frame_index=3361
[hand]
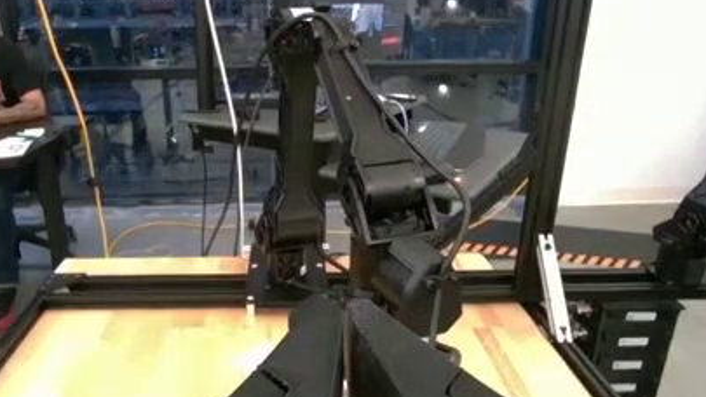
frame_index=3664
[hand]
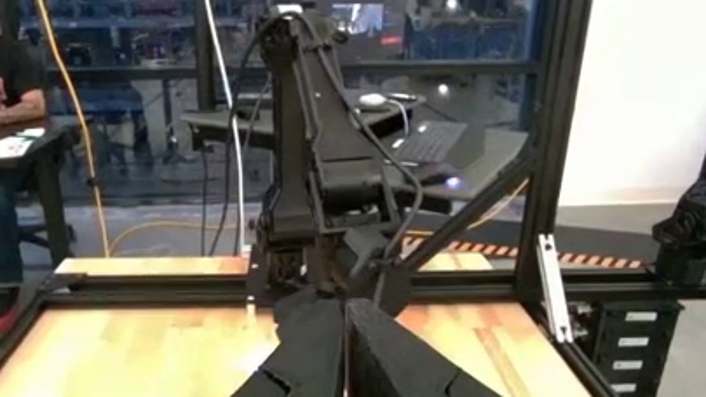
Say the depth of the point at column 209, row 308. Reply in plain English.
The distance from the camera to the point at column 209, row 308 is 0.78 m.
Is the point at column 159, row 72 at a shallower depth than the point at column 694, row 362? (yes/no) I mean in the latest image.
no
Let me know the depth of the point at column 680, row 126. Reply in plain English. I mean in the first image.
The point at column 680, row 126 is at a depth of 3.55 m.
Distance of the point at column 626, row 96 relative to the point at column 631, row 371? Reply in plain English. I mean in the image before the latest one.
The segment joining the point at column 631, row 371 and the point at column 626, row 96 has a length of 2.99 m.
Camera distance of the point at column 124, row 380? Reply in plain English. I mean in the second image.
Measured from the camera, the point at column 124, row 380 is 0.62 m away.
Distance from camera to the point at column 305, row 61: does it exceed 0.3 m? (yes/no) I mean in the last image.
yes
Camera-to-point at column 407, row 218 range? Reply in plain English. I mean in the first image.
The image puts the point at column 407, row 218 at a depth of 0.52 m.
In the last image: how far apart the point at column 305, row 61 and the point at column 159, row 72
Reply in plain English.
The vector from the point at column 305, row 61 to the point at column 159, row 72 has a length of 3.08 m.
